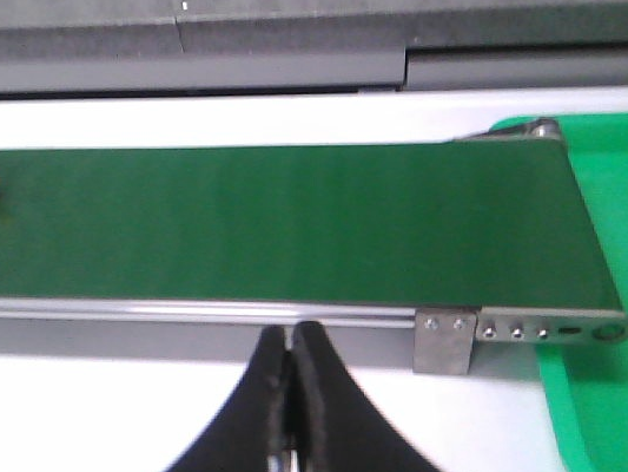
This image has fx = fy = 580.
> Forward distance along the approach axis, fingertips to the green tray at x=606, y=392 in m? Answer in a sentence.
Moving straight along its axis, the tool tip reaches the level of the green tray at x=606, y=392 after 0.197 meters.
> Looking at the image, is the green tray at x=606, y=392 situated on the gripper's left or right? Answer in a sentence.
Compared with the jaws, the green tray at x=606, y=392 is off to the right.
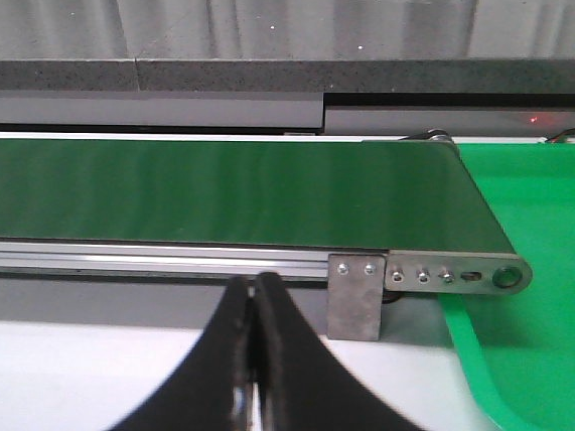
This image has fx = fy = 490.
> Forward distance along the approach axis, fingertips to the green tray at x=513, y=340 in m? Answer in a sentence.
Moving straight along its axis, the tool tip reaches the level of the green tray at x=513, y=340 after 0.168 meters.
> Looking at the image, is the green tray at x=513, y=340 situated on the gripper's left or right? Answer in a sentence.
Compared with the jaws, the green tray at x=513, y=340 is off to the right.
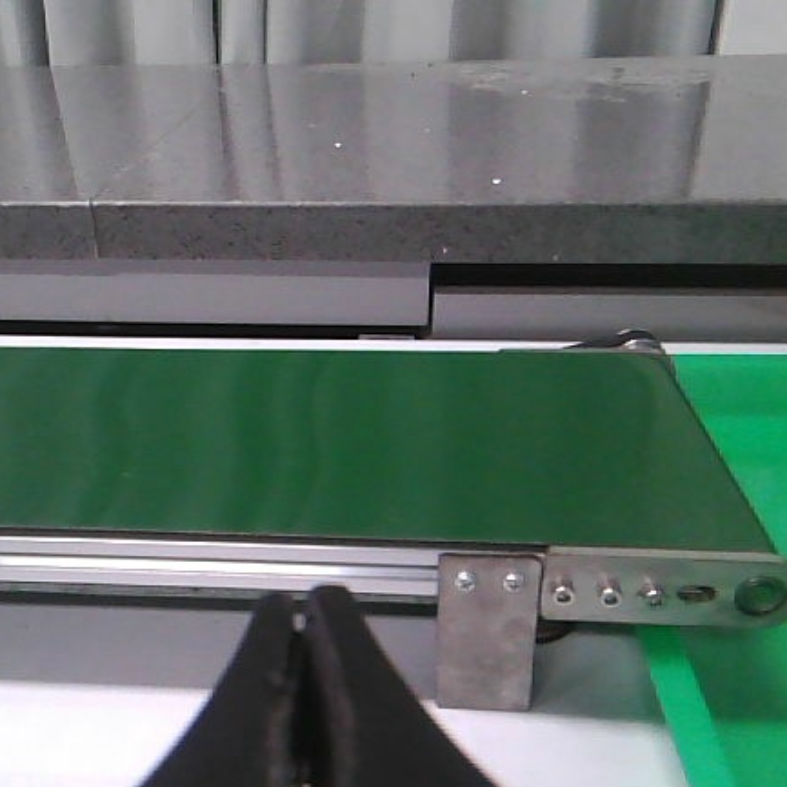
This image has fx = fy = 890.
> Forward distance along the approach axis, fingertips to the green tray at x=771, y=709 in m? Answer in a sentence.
Moving straight along its axis, the tool tip reaches the level of the green tray at x=771, y=709 after 0.168 meters.
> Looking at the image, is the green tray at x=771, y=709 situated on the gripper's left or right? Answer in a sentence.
Compared with the jaws, the green tray at x=771, y=709 is off to the right.
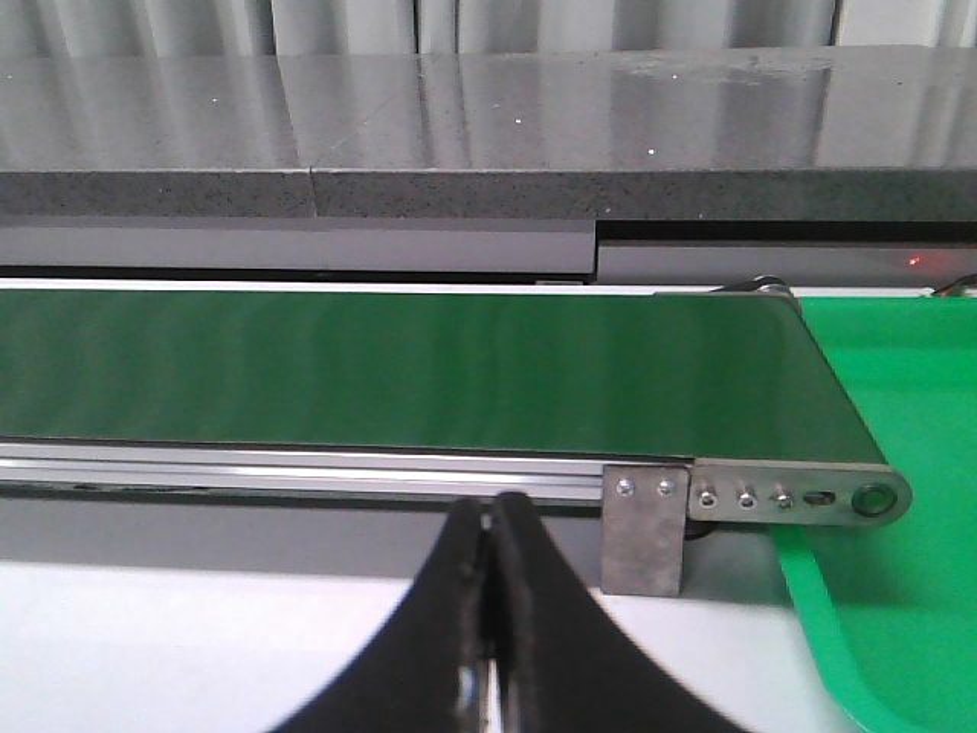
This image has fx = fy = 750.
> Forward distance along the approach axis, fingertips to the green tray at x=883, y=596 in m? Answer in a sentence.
Moving straight along its axis, the tool tip reaches the level of the green tray at x=883, y=596 after 0.168 meters.
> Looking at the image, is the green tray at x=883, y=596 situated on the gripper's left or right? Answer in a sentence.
Compared with the jaws, the green tray at x=883, y=596 is off to the right.
